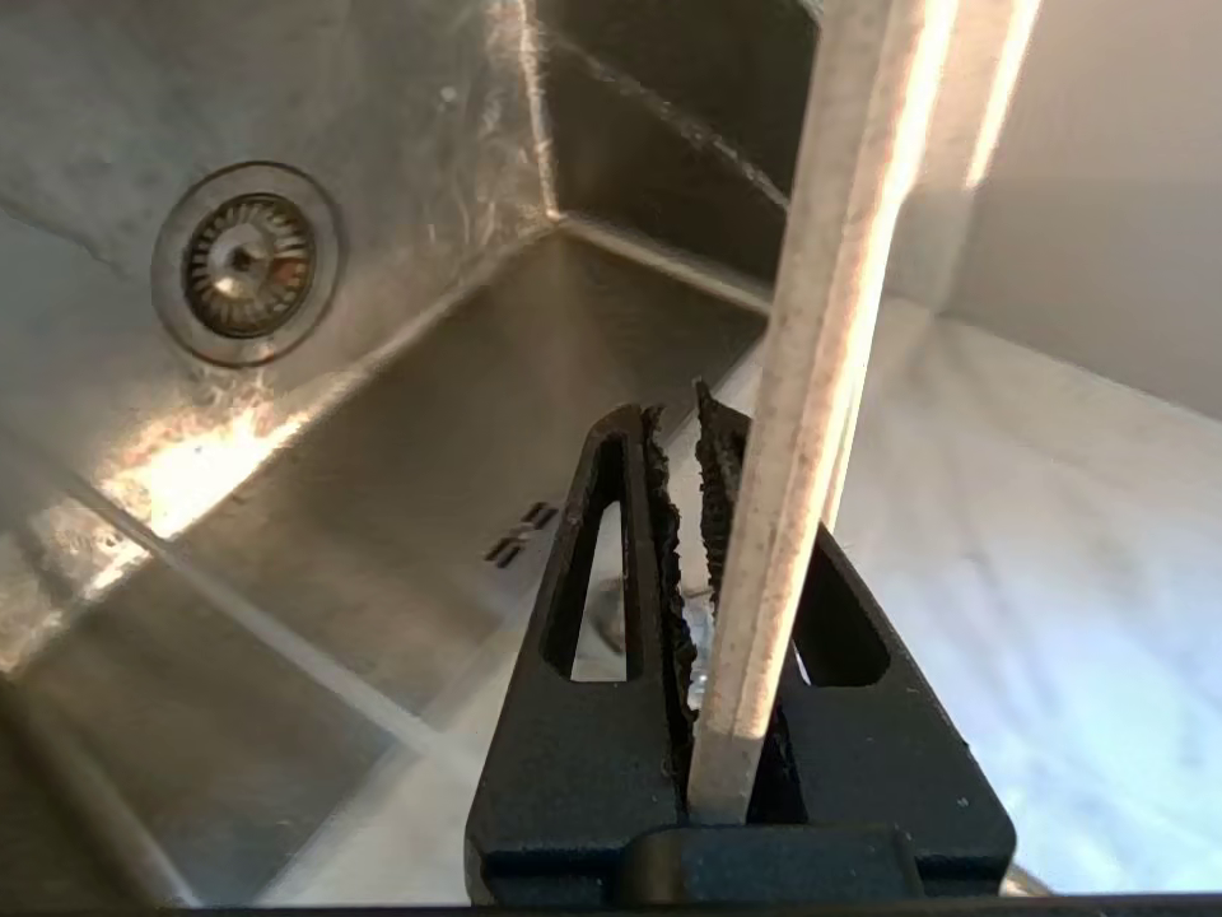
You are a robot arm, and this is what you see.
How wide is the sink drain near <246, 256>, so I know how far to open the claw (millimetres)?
About 107 millimetres, judging by the image.

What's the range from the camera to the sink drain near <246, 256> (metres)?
0.452 metres or so.

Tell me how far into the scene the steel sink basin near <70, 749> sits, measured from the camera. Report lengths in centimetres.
Looks like 40.7 centimetres.

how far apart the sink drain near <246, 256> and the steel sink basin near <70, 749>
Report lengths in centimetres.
The distance is about 27.1 centimetres.

